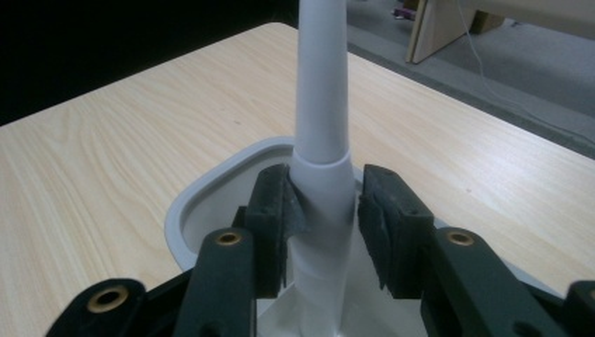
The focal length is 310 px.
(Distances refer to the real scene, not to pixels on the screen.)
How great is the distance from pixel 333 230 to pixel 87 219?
0.813 feet

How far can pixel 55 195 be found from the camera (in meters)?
0.27

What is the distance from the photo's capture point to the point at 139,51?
0.65 metres

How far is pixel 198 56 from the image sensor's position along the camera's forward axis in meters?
0.43

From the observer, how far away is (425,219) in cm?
7.1

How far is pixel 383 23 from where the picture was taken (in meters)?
2.03

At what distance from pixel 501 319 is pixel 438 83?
1.73 metres

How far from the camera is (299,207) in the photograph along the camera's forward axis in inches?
3.43

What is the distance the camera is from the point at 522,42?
71.06 inches

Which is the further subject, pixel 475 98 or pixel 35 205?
pixel 475 98

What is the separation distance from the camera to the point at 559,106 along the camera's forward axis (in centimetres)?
141.8

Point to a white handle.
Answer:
(322, 90)

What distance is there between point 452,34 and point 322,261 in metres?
2.03

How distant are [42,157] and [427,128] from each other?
0.39 meters

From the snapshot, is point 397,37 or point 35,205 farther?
point 397,37

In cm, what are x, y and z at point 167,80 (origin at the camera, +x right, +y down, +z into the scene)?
(-16.6, -11.2, 39.0)

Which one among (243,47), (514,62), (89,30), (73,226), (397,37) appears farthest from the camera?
(397,37)

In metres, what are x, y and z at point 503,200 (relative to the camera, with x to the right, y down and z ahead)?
(0.173, 0.027, 0.254)
